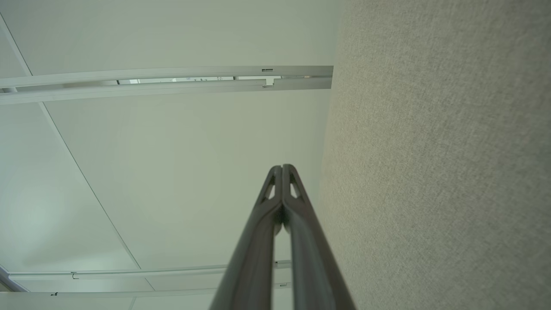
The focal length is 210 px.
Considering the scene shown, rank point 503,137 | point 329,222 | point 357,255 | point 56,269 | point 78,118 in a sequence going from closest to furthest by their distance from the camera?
1. point 503,137
2. point 357,255
3. point 329,222
4. point 78,118
5. point 56,269

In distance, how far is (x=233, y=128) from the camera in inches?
28.63

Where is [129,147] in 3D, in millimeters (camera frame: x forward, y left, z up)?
(723, 499, 25)

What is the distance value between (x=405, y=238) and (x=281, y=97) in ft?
1.85

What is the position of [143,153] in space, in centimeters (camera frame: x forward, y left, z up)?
(73.9, 45.8, 0.5)

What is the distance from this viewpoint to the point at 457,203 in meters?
0.14

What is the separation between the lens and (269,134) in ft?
2.45

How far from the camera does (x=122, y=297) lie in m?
1.15

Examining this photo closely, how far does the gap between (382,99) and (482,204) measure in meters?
0.13

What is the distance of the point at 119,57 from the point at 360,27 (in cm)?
64.5

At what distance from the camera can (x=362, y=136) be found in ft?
0.90

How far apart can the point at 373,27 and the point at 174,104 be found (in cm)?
60.8

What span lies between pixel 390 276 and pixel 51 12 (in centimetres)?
92.6

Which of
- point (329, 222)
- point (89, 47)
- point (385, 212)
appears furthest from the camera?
point (89, 47)

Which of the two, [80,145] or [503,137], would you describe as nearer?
[503,137]

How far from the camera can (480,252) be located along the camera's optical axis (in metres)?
0.13

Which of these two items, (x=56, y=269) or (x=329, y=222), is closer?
(x=329, y=222)

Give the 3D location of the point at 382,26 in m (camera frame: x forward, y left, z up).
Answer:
(0.220, -0.113, 0.135)

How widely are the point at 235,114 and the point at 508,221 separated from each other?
0.67m

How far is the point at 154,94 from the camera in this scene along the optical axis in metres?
0.65

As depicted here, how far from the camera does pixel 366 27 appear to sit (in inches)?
10.02

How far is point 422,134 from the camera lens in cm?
17.1
